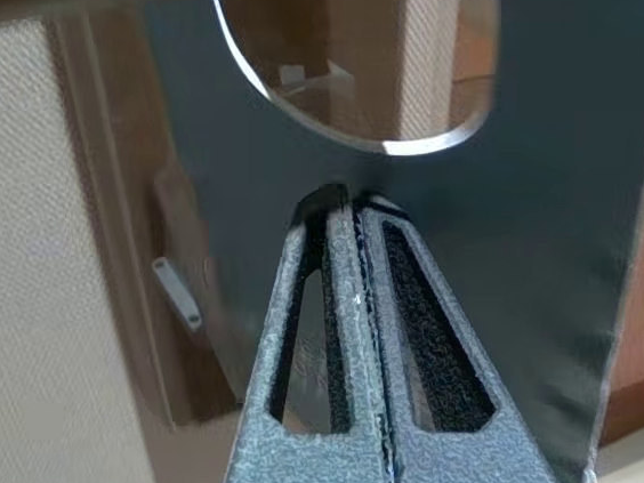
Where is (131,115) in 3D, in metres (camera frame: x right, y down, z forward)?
(-0.041, -0.027, 0.160)

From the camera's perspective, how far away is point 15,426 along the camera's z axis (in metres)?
0.217

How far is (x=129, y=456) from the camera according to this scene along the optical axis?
9.64 inches

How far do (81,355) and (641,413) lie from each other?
624 millimetres

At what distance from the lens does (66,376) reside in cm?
21.6

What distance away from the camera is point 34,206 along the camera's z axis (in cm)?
18.3

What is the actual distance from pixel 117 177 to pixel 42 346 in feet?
0.214

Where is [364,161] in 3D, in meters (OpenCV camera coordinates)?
(0.007, -0.013, 0.121)

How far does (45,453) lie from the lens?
8.99 inches

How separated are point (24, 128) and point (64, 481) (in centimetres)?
12.5

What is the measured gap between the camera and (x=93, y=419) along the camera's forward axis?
22.9 cm

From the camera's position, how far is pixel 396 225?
4.50 inches

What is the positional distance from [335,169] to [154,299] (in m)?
0.085

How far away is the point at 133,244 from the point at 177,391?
5.2 cm

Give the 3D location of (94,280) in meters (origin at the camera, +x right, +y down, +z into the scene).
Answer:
(-0.063, 0.011, 0.202)

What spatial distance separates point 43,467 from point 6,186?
3.99 inches

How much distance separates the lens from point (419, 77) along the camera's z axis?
7.69 inches

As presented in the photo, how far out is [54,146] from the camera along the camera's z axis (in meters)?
0.177

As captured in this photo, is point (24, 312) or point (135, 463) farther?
point (135, 463)
